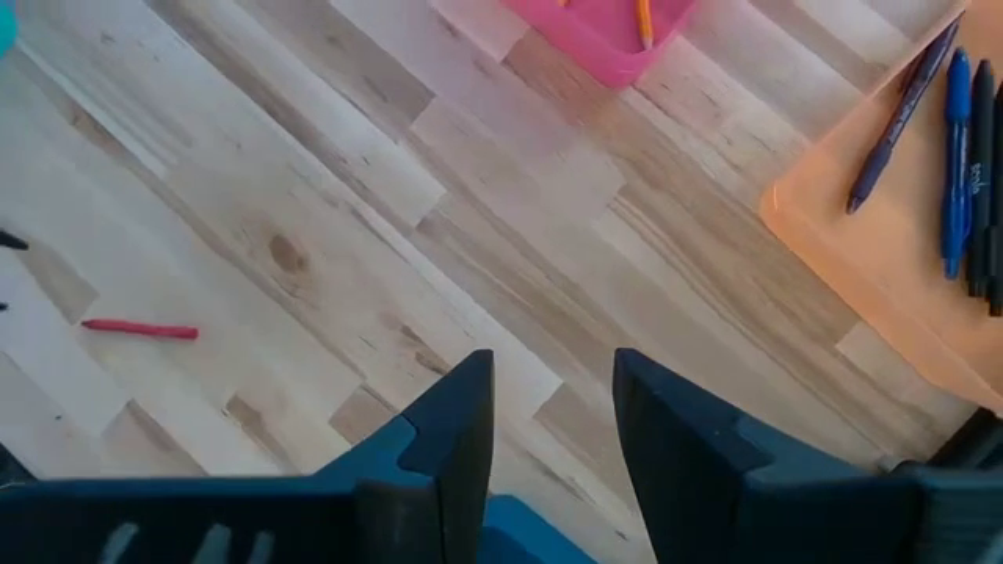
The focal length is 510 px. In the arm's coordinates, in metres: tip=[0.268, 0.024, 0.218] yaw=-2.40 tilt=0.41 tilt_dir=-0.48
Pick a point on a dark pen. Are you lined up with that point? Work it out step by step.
Dark pen: pixel (928, 65)
Where the gripper would land: (577, 320)
Gap right in the picture ≈ 0.215 m
Gap up in the picture ≈ 0.161 m
Picture right, in the arm's axes = (cos(yaw), sin(yaw)) = (cos(-2.40), sin(-2.40)) = (-0.737, -0.675)
Picture up, in the arm's axes = (-sin(yaw), cos(yaw)) = (0.675, -0.737)
Move = gap right * picture right + gap up * picture up = 0.215 * (-0.737, -0.675) + 0.161 * (0.675, -0.737) = (-0.050, -0.264) m
Target = tip + move = (0.268, 0.024) + (-0.050, -0.264) = (0.218, -0.240) m
Distance to move = sqrt((-0.050)^2 + (-0.264)^2) = 0.269 m
Lined up (within 0.02 m)? 0.269 >= 0.02, so no
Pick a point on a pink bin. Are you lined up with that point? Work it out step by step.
Pink bin: pixel (590, 28)
Where the gripper would land: (577, 320)
Gap right in the picture ≈ 0.008 m
Gap up in the picture ≈ 0.196 m
Picture right, in the arm's axes = (cos(yaw), sin(yaw)) = (cos(-2.40), sin(-2.40)) = (-0.737, -0.675)
Picture up, in the arm's axes = (-sin(yaw), cos(yaw)) = (0.675, -0.737)
Move = gap right * picture right + gap up * picture up = 0.008 * (-0.737, -0.675) + 0.196 * (0.675, -0.737) = (0.126, -0.150) m
Target = tip + move = (0.268, 0.024) + (0.126, -0.150) = (0.394, -0.126) m
Distance to move = sqrt(0.126^2 + (-0.150)^2) = 0.196 m
Lined up (within 0.02 m)? 0.196 >= 0.02, so no
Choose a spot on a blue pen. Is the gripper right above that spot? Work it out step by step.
Blue pen: pixel (956, 210)
Where the gripper would land: (577, 320)
Gap right in the picture ≈ 0.232 m
Gap up in the picture ≈ 0.071 m
Picture right, in the arm's axes = (cos(yaw), sin(yaw)) = (cos(-2.40), sin(-2.40)) = (-0.737, -0.675)
Picture up, in the arm's axes = (-sin(yaw), cos(yaw)) = (0.675, -0.737)
Move = gap right * picture right + gap up * picture up = 0.232 * (-0.737, -0.675) + 0.071 * (0.675, -0.737) = (-0.123, -0.209) m
Target = tip + move = (0.268, 0.024) + (-0.123, -0.209) = (0.145, -0.185) m
Distance to move = sqrt((-0.123)^2 + (-0.209)^2) = 0.243 m
Lined up (within 0.02 m)? 0.243 >= 0.02, so no
